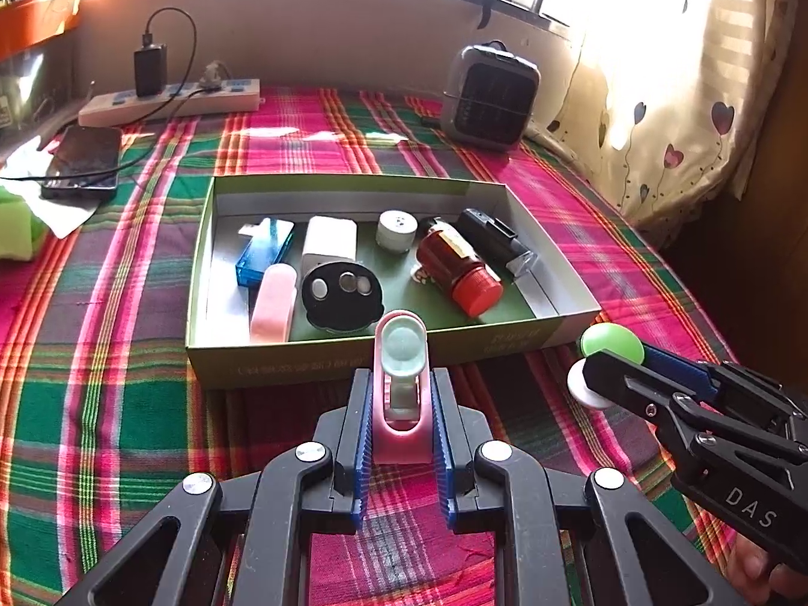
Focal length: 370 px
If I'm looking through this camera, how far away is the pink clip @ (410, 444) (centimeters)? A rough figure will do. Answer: Somewhere near 10 cm.
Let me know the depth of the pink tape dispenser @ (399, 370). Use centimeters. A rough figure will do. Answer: Approximately 11 cm.
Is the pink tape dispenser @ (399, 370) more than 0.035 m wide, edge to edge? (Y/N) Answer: N
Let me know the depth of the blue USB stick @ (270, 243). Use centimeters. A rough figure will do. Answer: Maybe 22 cm.
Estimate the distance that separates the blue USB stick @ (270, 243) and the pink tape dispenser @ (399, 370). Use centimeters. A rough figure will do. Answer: Roughly 14 cm.
